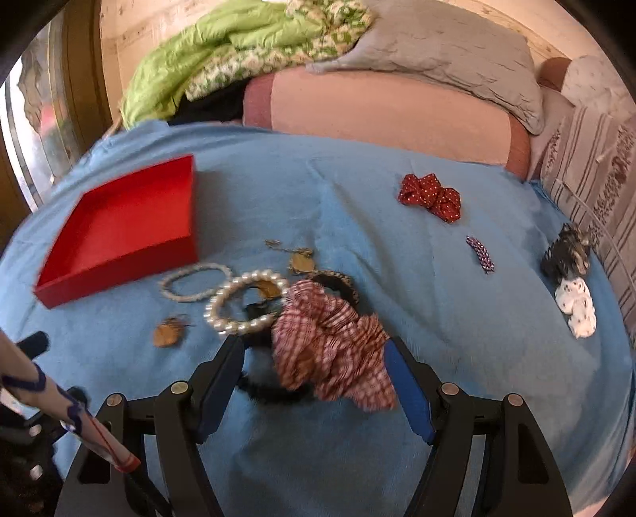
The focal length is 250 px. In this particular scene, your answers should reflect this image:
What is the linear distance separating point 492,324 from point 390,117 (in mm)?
508

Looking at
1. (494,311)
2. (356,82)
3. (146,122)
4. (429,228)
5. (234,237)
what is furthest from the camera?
(146,122)

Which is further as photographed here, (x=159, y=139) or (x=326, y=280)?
(x=159, y=139)

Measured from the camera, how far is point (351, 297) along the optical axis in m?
0.192

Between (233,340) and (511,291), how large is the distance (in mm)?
285

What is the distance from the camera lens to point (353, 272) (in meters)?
0.222

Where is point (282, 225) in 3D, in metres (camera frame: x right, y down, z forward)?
(-0.036, -0.055, 0.271)

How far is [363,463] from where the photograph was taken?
11.7 centimetres

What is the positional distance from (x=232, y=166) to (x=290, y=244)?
237 millimetres

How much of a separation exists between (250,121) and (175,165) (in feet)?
1.028

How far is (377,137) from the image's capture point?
1.656ft

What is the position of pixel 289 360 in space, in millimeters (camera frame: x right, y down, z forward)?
(-13, 46, 125)

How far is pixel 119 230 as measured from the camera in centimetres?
25.9

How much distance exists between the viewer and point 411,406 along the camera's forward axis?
77mm

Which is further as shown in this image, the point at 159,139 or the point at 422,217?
the point at 159,139

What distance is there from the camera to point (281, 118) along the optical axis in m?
0.520

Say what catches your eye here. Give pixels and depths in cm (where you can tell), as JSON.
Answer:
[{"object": "thick pearl bracelet", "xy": [243, 306]}, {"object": "red checked scrunchie", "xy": [334, 342], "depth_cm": 13.2}, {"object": "small purple clip", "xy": [481, 249], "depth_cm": 24.7}, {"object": "white scrunchie", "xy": [576, 306]}, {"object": "thin pearl bracelet", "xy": [195, 282]}, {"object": "empty red box", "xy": [119, 235], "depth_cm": 25.2}]

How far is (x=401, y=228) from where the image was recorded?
0.274 meters
